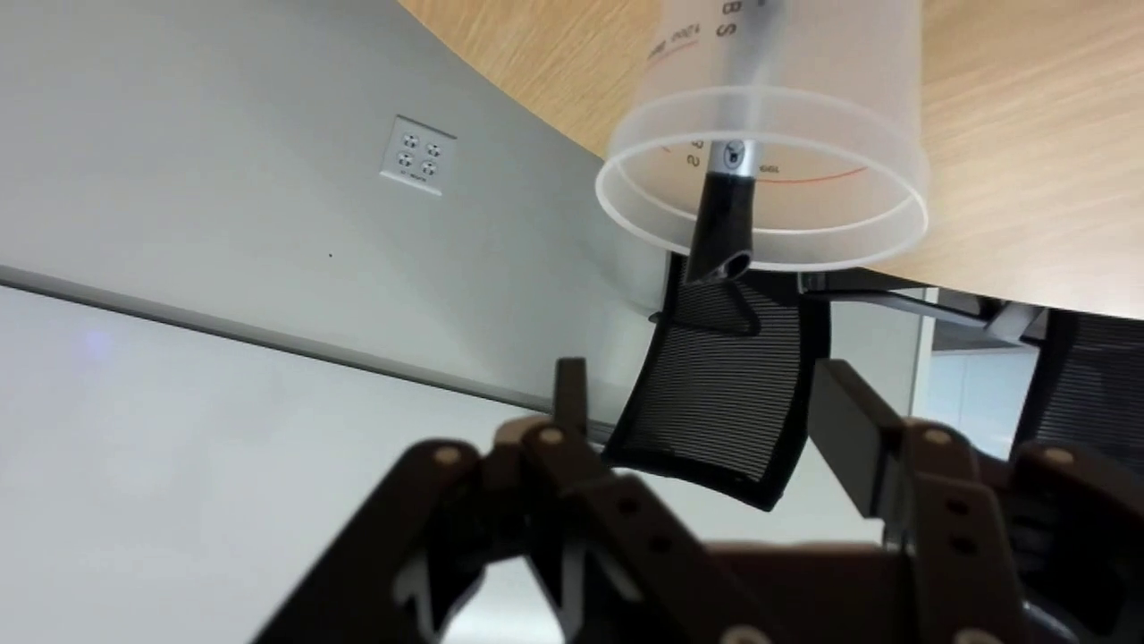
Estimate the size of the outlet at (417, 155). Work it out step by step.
Real size ≈ 12.0 cm
Endpoints: (388, 144), (450, 167)
Size in pixels = √((450 - 388)² + (167 - 144)²) = 66 px
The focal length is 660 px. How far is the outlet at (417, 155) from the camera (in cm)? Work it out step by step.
Distance from the camera = focal length · real size / size in pixels = 660 · 12.0 / 66 = 120.0 cm
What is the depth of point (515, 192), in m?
1.319
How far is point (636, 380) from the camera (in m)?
1.351
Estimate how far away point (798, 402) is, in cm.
96.0
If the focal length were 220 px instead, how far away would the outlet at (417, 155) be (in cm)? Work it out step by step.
Distance from the camera = focal length · real size / size in pixels = 220 · 12.0 / 66 = 40.0 cm
